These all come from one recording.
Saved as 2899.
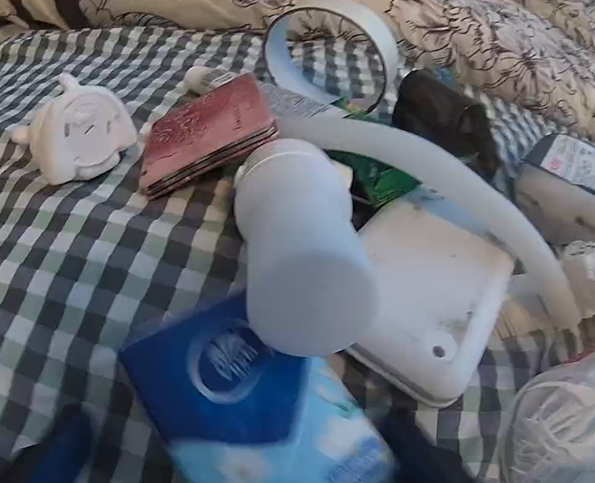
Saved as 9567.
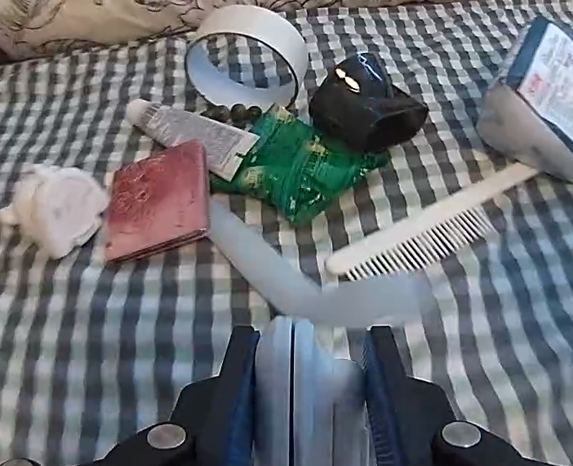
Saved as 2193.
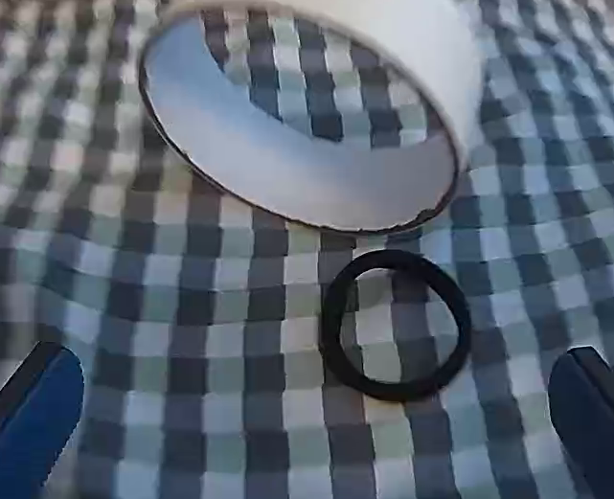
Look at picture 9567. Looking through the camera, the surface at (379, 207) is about 285 millimeters away.
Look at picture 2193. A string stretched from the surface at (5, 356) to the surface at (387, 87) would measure 144 millimeters.
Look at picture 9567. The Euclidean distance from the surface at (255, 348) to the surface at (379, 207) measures 189 millimeters.
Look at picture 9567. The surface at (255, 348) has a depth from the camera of 110 millimeters.
